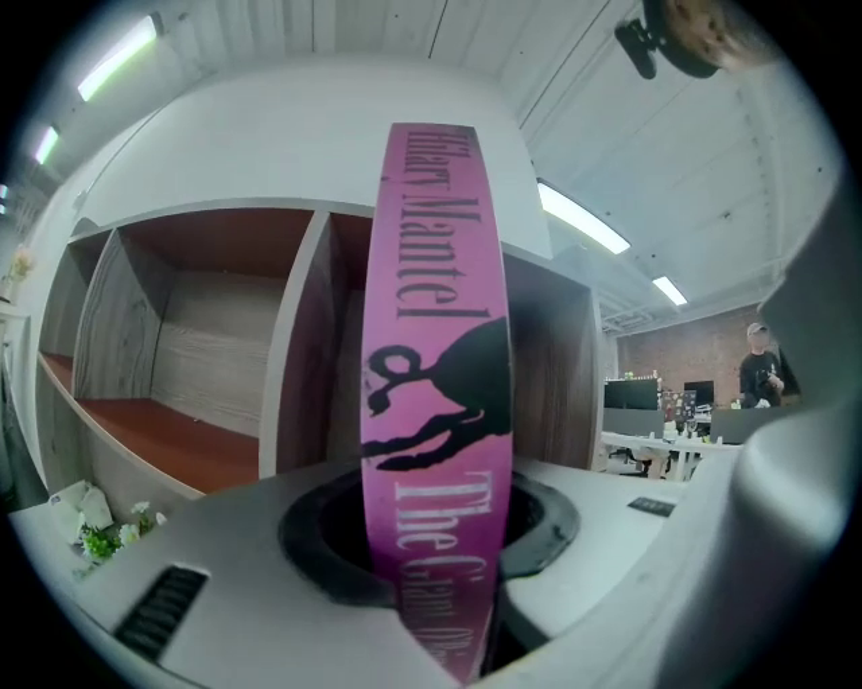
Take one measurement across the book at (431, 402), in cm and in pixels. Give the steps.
True size ≈ 4.3 cm
Edges: (361, 402), (511, 402)
Size in the image = 511 − 361 = 150 px
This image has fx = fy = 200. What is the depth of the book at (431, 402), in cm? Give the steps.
Distance from the camera = focal length × true size / size in the image = 200 × 4.3 / 150 = 5.7 cm
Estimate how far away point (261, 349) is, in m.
0.210
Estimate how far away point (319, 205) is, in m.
0.120
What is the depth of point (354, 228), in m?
0.137
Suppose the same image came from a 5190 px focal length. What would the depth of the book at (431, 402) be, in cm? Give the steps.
Distance from the camera = focal length × true size / size in the image = 5190 × 4.3 / 150 = 148.8 cm
